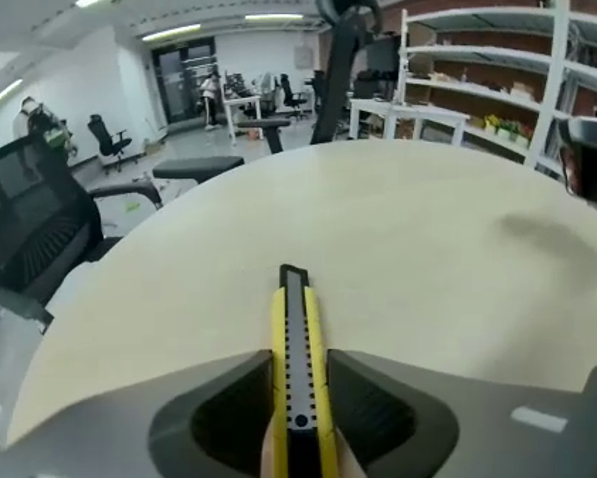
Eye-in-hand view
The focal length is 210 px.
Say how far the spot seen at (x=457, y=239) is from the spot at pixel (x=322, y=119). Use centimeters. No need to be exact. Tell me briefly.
~35 cm

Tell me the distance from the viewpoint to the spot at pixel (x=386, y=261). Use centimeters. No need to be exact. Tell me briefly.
Approximately 17 cm.

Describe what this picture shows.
A gripper holds a yellow and black utility knife over a pale round table in an office-like room with black chairs, desks and white shelves.

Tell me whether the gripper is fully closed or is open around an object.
Open around an object

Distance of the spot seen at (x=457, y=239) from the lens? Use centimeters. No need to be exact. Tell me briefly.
That's 19 cm.

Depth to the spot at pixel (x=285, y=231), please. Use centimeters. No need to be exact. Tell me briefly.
Close to 20 cm.

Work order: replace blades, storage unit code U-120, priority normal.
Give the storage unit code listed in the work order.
U-120

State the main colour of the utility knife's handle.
The utility knife's handle is mainly yellow.

